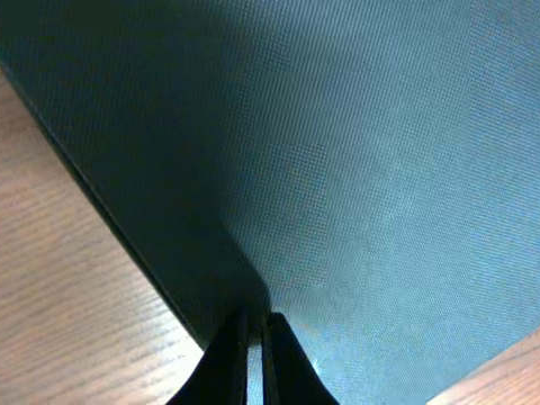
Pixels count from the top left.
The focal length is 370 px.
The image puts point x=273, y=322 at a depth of 8.5 cm.
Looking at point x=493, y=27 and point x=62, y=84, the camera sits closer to point x=62, y=84.
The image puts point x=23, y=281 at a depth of 15.6 cm.
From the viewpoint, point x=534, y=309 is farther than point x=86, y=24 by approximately 3.6 cm.
